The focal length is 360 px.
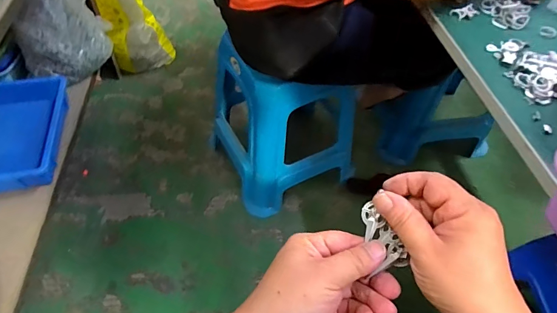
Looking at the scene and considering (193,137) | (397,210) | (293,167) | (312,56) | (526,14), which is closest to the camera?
(397,210)

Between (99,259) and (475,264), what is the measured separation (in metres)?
1.097

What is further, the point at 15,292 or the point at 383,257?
the point at 15,292

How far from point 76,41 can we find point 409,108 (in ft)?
3.649

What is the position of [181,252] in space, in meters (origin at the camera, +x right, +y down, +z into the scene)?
(-0.297, 0.294, 1.110)

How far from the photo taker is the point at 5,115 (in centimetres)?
107.6

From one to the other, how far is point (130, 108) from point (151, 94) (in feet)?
0.358

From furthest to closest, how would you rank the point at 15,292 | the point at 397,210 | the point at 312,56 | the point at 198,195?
the point at 198,195 → the point at 15,292 → the point at 312,56 → the point at 397,210

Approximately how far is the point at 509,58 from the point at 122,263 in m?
1.075

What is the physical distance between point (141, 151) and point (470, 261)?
1274 millimetres

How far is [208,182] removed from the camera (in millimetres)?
1238

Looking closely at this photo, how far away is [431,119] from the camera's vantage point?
1.167m

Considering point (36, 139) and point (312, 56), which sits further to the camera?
point (36, 139)

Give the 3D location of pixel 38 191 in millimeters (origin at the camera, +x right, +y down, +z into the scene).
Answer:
(-643, 95, 974)

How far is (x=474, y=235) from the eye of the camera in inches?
9.03

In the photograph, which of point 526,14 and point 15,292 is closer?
point 526,14

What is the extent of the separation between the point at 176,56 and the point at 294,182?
3.118 ft

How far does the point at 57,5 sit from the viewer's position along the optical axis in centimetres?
112.0

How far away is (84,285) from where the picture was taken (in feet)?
3.384

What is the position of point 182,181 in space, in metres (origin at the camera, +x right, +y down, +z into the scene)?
(-0.328, 0.086, 1.247)

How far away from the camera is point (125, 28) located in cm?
149.0

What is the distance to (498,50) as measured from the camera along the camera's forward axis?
521 mm

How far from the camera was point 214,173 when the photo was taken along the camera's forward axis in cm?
126.3
